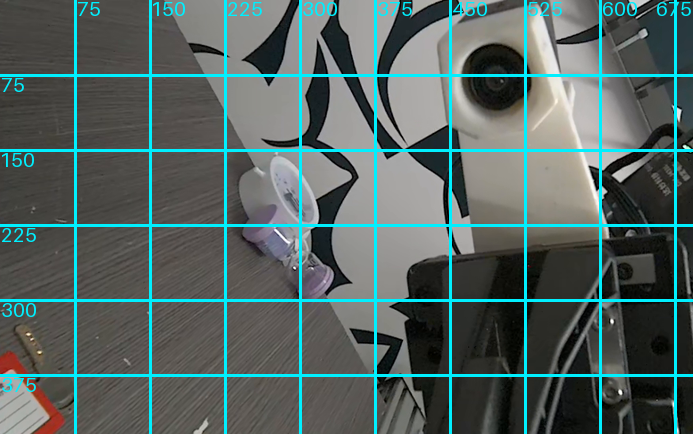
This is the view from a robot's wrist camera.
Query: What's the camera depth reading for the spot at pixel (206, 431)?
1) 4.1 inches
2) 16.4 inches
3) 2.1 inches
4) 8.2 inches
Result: 2
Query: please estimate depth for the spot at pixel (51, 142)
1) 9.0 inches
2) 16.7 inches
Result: 2
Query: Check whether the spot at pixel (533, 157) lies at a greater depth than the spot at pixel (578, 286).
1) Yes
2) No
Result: 1
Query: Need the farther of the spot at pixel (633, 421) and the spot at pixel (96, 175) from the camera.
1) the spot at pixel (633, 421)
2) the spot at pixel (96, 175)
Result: 2
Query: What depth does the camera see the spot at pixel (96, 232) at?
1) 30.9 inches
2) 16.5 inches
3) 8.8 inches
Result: 2
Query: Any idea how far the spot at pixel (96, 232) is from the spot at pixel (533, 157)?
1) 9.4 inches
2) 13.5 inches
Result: 2
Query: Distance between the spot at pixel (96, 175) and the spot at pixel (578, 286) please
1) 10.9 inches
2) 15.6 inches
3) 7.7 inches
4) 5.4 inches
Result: 2
